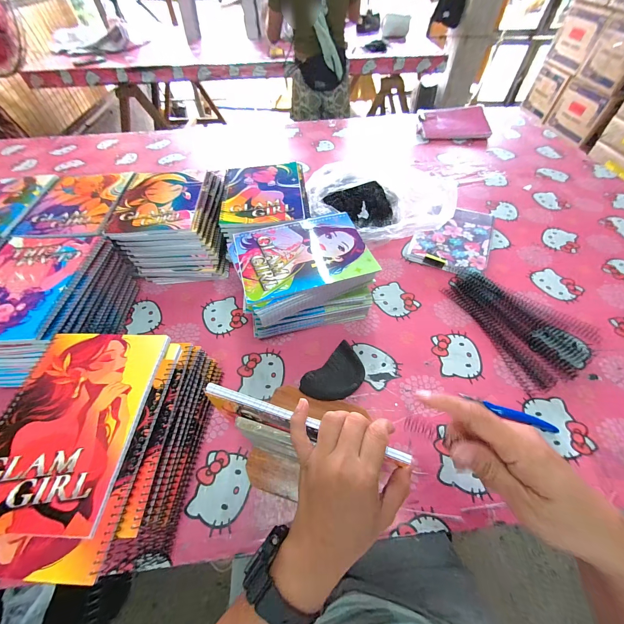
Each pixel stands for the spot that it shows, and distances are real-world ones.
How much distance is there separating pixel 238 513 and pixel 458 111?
131.5 cm

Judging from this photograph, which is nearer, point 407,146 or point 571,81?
point 407,146

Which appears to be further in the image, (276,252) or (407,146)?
(407,146)

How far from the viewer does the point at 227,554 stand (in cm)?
31.1

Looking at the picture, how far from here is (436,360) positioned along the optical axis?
440 mm

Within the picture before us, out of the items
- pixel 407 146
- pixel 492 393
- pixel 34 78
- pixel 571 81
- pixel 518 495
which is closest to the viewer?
pixel 518 495

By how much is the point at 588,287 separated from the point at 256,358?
2.093 ft

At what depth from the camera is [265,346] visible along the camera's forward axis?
462mm

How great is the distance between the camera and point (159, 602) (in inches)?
34.50

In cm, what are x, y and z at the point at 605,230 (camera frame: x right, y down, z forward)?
(67.1, -18.6, 61.9)

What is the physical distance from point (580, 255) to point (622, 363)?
0.26m

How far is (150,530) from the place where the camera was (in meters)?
0.28

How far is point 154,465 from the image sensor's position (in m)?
0.28

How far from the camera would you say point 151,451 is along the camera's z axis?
28.3 cm

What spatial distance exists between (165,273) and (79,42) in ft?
7.89

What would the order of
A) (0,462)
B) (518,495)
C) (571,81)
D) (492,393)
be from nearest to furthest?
(518,495), (0,462), (492,393), (571,81)

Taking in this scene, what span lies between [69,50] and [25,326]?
250.3 centimetres

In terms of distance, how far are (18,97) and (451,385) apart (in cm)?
256.2

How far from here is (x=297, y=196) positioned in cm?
51.0

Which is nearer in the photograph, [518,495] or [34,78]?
[518,495]

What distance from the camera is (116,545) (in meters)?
0.24

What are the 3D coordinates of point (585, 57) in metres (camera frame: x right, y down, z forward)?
(1.710, -1.592, 1.695)

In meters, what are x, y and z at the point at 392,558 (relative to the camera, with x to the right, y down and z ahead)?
(0.117, 0.362, 0.397)
